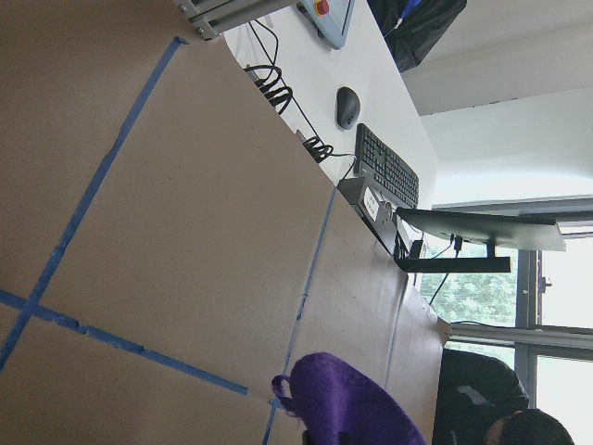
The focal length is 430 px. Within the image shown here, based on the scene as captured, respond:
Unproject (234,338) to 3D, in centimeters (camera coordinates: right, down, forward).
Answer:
(-8.4, 15.4, 58.4)

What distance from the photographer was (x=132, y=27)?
0.469 meters

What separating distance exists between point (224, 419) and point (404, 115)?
1182mm

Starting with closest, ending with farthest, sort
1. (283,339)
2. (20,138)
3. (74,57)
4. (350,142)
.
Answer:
(20,138) < (74,57) < (283,339) < (350,142)

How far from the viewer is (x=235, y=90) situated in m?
0.603

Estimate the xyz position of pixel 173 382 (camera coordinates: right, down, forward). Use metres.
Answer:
(-0.142, 0.182, 0.498)

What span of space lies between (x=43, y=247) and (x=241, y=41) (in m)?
0.537

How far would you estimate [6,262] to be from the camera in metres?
0.360

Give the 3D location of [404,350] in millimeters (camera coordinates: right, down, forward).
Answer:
(273, 319, 1094)

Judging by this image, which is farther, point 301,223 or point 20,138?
point 301,223

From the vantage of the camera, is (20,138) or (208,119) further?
(208,119)

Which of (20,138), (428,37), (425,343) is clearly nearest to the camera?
(20,138)

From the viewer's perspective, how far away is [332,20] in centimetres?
99.1

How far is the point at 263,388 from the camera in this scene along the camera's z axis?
0.629 m

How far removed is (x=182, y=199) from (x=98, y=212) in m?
0.109

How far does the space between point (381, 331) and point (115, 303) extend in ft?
2.223

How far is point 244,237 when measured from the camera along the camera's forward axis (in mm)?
607

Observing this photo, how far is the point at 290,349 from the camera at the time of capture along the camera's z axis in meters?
0.687

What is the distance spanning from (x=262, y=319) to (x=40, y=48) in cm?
42.7

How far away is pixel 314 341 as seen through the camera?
0.747 meters

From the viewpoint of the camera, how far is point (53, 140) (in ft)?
1.298

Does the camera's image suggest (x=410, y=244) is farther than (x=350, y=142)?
Yes

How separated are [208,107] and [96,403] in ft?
1.199
